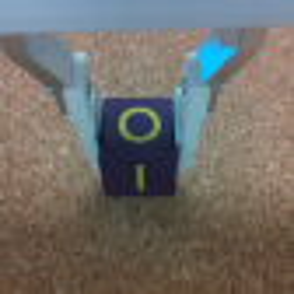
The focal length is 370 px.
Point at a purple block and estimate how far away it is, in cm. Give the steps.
Pixel: (127, 166)
Edge pixels: (138, 99), (138, 194)
Span in the image = 194 − 99 = 95 px
Physical span ≈ 5.0 cm
Distance = focal length × physical span / span in the image = 370 × 5.0 / 95 = 19.5 cm
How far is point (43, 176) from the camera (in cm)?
21.1
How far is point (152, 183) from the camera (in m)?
0.20
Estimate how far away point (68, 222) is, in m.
0.20
